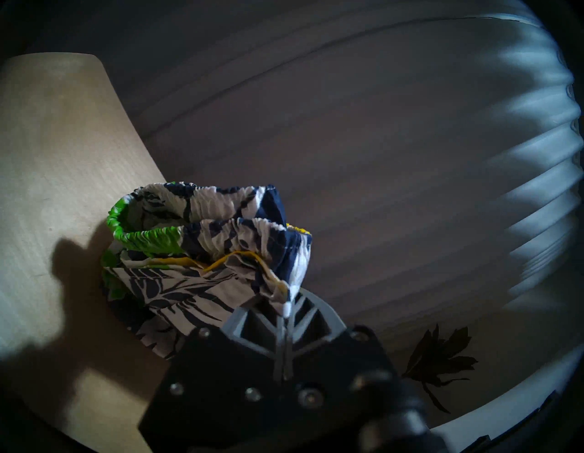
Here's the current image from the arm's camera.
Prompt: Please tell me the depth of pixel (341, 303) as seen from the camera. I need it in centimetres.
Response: 117.2 cm.

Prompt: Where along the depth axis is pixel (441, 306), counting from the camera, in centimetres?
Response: 123.2 cm.

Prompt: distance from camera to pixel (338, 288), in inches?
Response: 44.0 in.

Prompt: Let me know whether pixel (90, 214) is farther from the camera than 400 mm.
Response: No.

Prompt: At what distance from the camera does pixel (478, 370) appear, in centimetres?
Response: 105.0 cm.

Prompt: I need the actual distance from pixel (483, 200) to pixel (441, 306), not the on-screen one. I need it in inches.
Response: 26.7 in.

